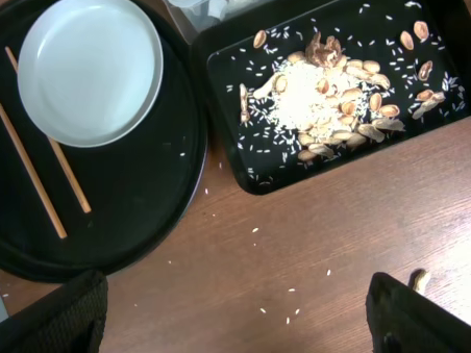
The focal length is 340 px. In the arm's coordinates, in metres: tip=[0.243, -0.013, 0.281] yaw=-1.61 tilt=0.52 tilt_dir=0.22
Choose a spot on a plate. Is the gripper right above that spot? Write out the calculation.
Plate: at (90, 72)
Spot straight below the gripper: (272, 214)
Gap right in the image ≈ -0.225 m
Gap up in the image ≈ 0.170 m
Image right, in the arm's axes = (cos(yaw), sin(yaw)) = (cos(-1.61), sin(-1.61)) = (-0.039, -0.999)
Image up, in the arm's axes = (-sin(yaw), cos(yaw)) = (0.999, -0.039)
Move = gap right * image right + gap up * image up = -0.225 * (-0.039, -0.999) + 0.170 * (0.999, -0.039) = (0.179, 0.218) m
New position = tip + move = (0.243, -0.013) + (0.179, 0.218) = (0.422, 0.205) m
Length of the move = sqrt(0.179^2 + 0.218^2) = 0.282 m
Lined up (within 0.02 m)? 0.282 >= 0.02, so no
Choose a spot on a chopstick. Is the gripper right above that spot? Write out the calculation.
Chopstick: at (44, 197)
Spot straight below the gripper: (272, 214)
Gap right in the image ≈ -0.280 m
Gap up in the image ≈ 0.015 m
Image right, in the arm's axes = (cos(yaw), sin(yaw)) = (cos(-1.61), sin(-1.61)) = (-0.039, -0.999)
Image up, in the arm's axes = (-sin(yaw), cos(yaw)) = (0.999, -0.039)
Move = gap right * image right + gap up * image up = -0.280 * (-0.039, -0.999) + 0.015 * (0.999, -0.039) = (0.026, 0.279) m
New position = tip + move = (0.243, -0.013) + (0.026, 0.279) = (0.269, 0.266) m
Length of the move = sqrt(0.026^2 + 0.279^2) = 0.280 m
Lined up (within 0.02 m)? 0.280 >= 0.02, so no
